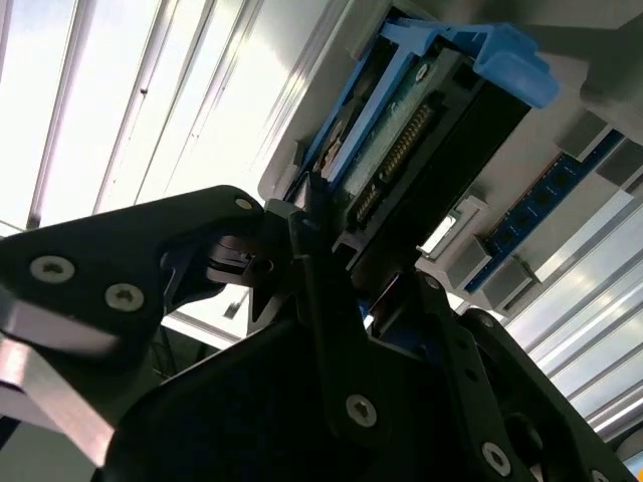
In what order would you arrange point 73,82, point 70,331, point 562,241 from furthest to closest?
point 562,241 > point 73,82 > point 70,331

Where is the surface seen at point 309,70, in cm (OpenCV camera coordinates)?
(-0.6, -9.9, 23.4)

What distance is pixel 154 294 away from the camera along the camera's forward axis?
0.07 m

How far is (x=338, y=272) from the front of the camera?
9.7cm

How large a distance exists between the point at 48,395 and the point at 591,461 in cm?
10.3

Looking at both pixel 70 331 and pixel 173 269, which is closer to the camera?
pixel 70 331

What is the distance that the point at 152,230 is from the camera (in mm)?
84

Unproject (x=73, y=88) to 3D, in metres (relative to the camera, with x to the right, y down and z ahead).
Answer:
(-0.150, -0.092, 0.241)

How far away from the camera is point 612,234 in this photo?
28.5 cm

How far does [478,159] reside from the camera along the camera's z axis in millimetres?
103

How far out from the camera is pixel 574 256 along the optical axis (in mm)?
296

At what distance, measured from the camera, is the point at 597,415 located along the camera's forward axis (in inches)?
15.29

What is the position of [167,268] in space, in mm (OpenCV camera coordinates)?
(-35, 7, 90)

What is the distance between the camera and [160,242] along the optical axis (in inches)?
3.24

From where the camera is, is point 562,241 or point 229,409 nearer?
point 229,409

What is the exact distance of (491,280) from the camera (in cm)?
29.9

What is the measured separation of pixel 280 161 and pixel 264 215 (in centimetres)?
15.0

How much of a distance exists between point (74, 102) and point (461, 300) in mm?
305

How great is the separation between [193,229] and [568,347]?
0.36 meters

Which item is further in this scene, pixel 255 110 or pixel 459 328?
pixel 255 110

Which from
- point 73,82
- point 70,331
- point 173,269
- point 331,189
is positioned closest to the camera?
point 70,331

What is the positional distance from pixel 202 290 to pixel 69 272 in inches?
1.58

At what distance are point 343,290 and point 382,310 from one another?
0.130ft
